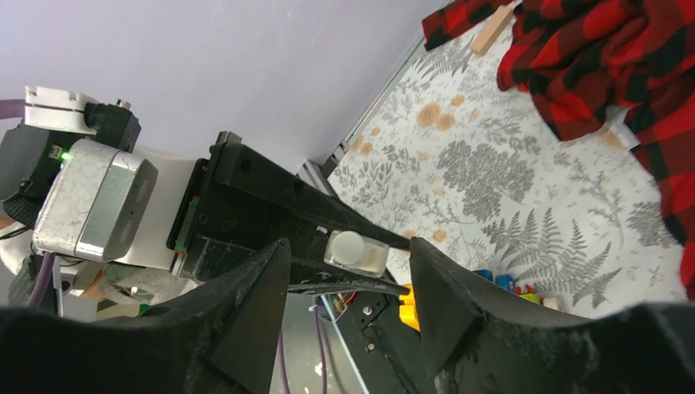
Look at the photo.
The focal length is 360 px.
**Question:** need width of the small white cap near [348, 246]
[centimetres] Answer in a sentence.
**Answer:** The real width of the small white cap near [348, 246] is roughly 2.0 centimetres.

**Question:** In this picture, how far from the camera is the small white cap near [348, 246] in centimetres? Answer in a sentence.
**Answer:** Measured from the camera, the small white cap near [348, 246] is 19.9 centimetres away.

